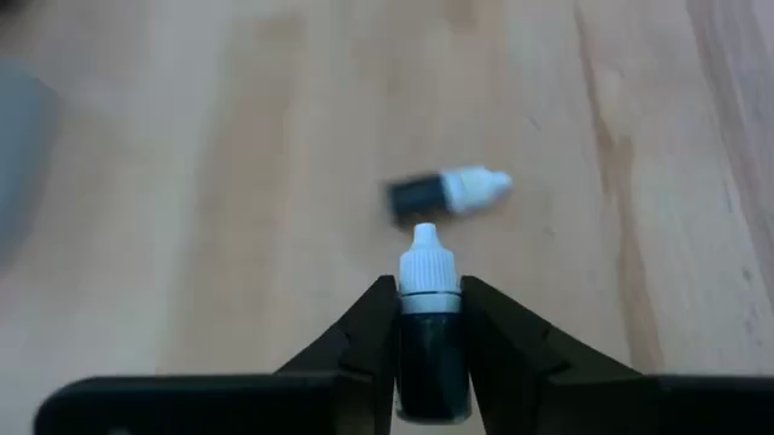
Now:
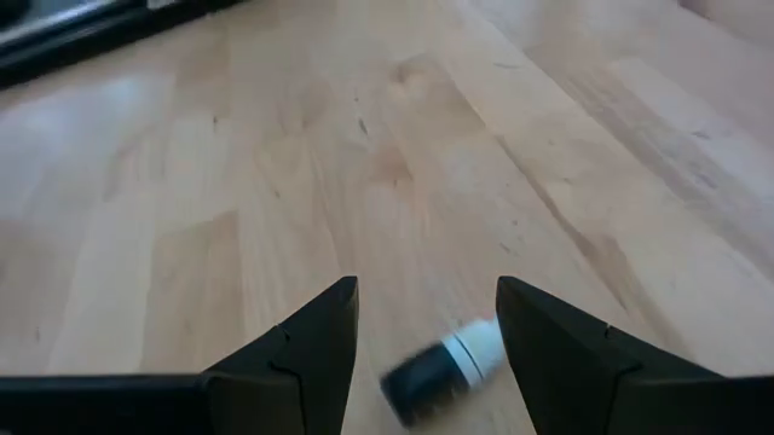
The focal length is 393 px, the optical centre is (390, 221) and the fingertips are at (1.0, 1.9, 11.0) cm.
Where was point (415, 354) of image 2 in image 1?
[420, 179]
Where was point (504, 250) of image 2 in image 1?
[531, 123]
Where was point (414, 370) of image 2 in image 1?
[413, 190]
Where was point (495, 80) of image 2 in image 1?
out of view
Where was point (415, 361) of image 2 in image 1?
[416, 185]
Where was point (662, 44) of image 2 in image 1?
out of view
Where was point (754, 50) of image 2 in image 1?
out of view
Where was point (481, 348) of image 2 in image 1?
[474, 189]
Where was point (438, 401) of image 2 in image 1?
[425, 217]
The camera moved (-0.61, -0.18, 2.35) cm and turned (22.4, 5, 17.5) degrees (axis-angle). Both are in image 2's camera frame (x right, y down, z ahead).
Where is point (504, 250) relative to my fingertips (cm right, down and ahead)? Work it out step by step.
Match in image 1: (531, 123)
Lens distortion: small
Corrected for the turn = (531, 123) rotated by (-22.4, -5, -17.5) degrees = (478, 247)
Disparity in x = 478 - 504 = -26 px
Pixels from centre = 478 - 390 = 88 px
Depth = (focal length * move right - pixels from centre * move ahead) / disparity = (393 * (-0.61) - 88 * 2.35) / (-26) = (-239.73 - 206.8) / (-26) = -446.53 / (-26) = 17.2 cm
Right of the camera = (x - centre x) * depth / focal length = (504 - 390) * 17.2 / 393 = 5.0 cm
Down from the camera = (y - centre y) * depth / focal length = (250 - 221) * 17.2 / 393 = 1.3 cm
Offset = (right, down, depth) - fingertips = (5.0, 1.3, 17.2) - (1.0, 1.9, 11.0) = (4.0, -0.6, 6.2) cm
If I closed now, would that point be between the fingertips? no
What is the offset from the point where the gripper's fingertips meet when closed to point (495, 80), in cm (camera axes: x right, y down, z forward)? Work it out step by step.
Match in image 1: out of view, so can't triangulate
Estimated depth ≈ 23.1 cm
Right of the camera = (x - centre x) * depth / focal length = (495 - 390) * 23.1 / 393 = 6.2 cm
Down from the camera = (y - centre y) * depth / focal length = (80 - 221) * 23.1 / 393 = -8.3 cm
Offset = (right, down, depth) - fingertips = (6.2, -8.3, 23.1) - (1.0, 1.9, 11.0) = (5.2, -10.2, 12.1) cm
If I closed now, would that point be between the fingertips? no
